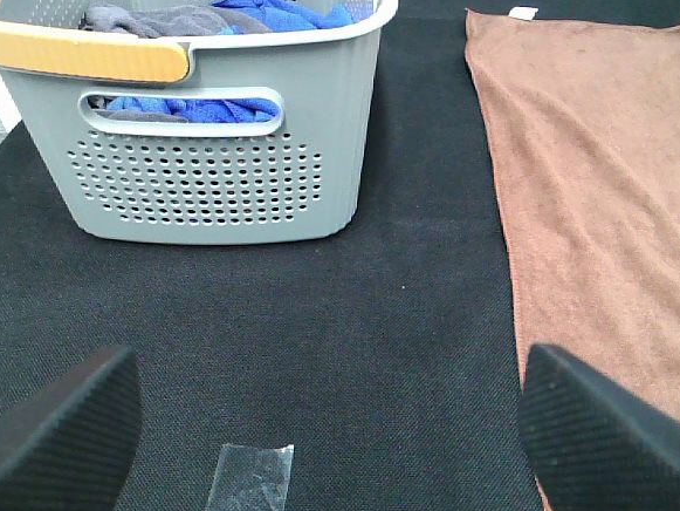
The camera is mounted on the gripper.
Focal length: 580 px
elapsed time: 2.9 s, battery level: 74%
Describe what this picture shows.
A grey plastic basket with an orange-yellow handle holds blue and grey cloths, next to a brownish-pink towel laid out on a black surface, with two blurry gripper fingers at the lower edges.

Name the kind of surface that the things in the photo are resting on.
A black fabric-like surface

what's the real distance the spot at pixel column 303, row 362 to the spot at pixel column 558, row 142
321 millimetres.

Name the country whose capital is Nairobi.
Kenya

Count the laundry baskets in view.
There is one laundry basket.

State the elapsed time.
2.9 s

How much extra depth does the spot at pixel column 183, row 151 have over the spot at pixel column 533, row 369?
256 millimetres.

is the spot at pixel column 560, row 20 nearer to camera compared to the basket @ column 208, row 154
Nope.

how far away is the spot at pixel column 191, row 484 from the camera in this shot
333 millimetres.

